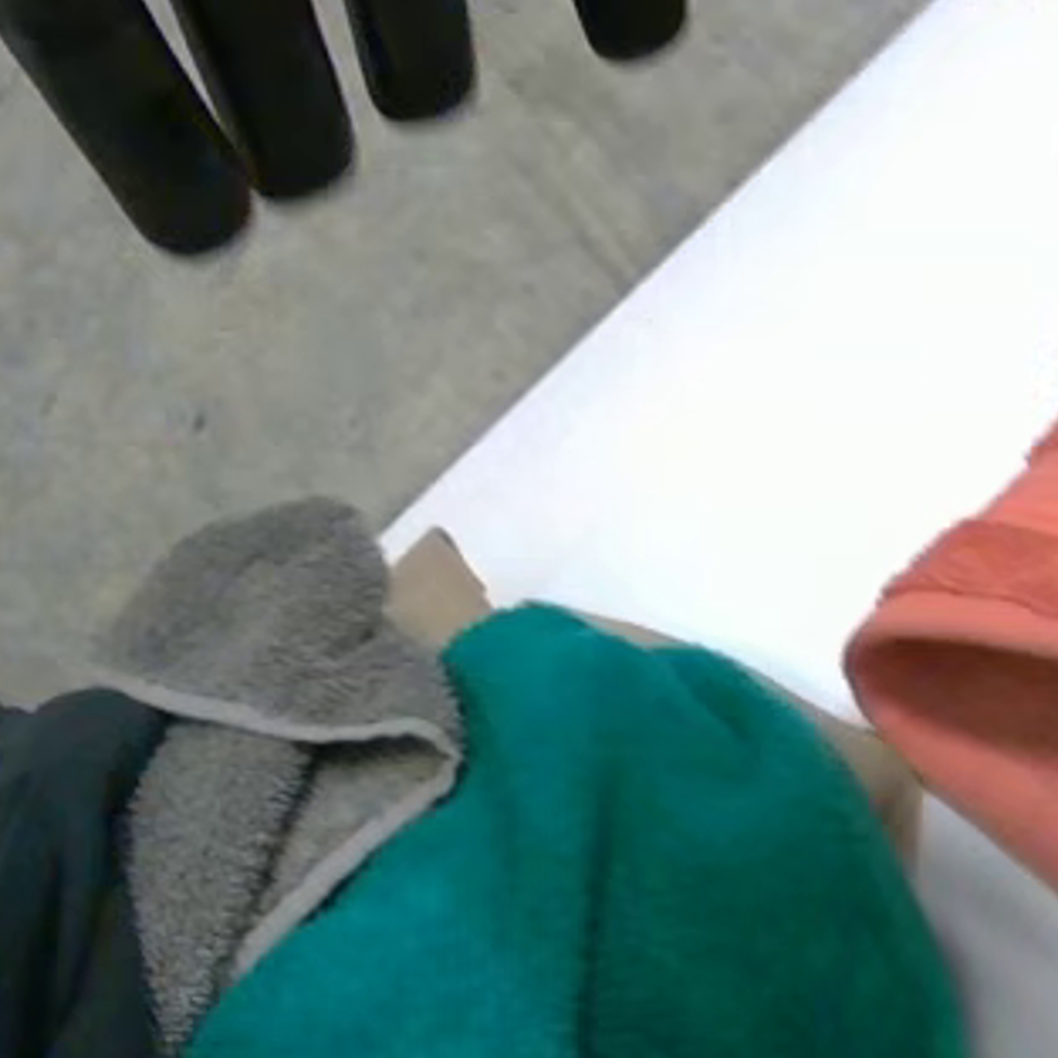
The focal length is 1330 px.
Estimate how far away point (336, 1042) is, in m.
0.267
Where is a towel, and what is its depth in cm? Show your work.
Pixel: (316, 738)
Endpoints: (132, 800), (456, 735)
Size in the image = √((456 - 132)² + (800 - 735)²) = 330 px
Real size ≈ 8.3 cm
Depth = focal length · real size / size in the image = 1330 · 8.3 / 330 = 33.5 cm
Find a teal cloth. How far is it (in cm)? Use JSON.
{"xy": [640, 975], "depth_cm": 25.8}
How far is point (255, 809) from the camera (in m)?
0.323
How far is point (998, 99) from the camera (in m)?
0.565
